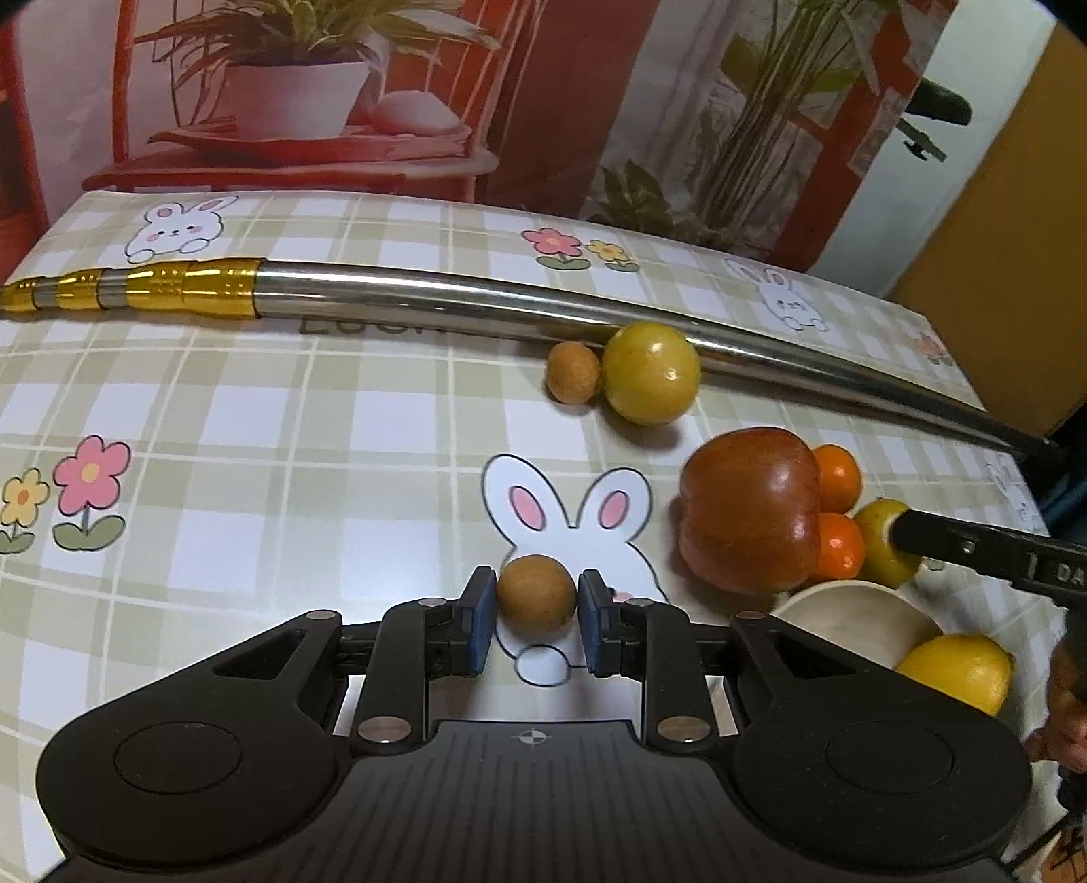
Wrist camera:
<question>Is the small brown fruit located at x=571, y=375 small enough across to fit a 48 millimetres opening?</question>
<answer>yes</answer>
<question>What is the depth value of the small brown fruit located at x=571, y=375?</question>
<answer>22.3 centimetres or so.</answer>
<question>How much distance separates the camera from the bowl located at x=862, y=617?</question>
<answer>About 18.8 centimetres from the camera.</answer>
